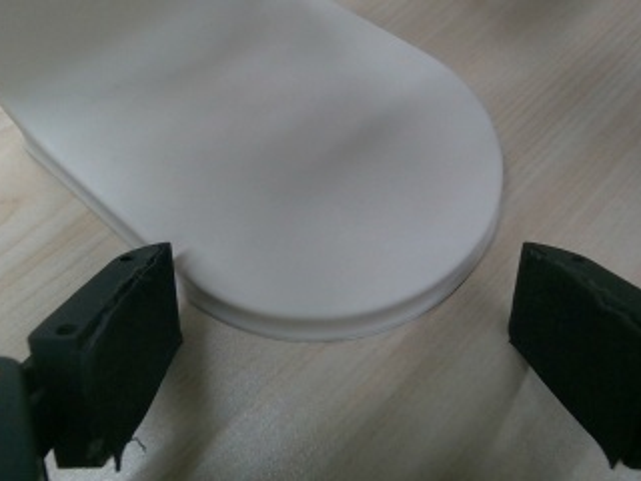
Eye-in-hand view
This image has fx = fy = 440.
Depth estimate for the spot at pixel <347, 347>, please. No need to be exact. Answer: Maybe 105 millimeters.
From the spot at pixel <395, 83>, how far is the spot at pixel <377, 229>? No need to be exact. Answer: 55 millimeters or so.
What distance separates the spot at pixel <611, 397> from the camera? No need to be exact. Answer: Looks like 68 millimeters.
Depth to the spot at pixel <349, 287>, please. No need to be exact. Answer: Maybe 93 millimeters.
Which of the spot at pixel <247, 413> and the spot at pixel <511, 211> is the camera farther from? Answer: The farther one is the spot at pixel <511, 211>.
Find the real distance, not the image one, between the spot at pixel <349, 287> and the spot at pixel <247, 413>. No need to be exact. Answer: 37 millimeters
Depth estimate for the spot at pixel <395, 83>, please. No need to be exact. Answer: Close to 131 millimeters.
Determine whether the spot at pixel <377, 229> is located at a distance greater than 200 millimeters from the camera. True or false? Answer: False
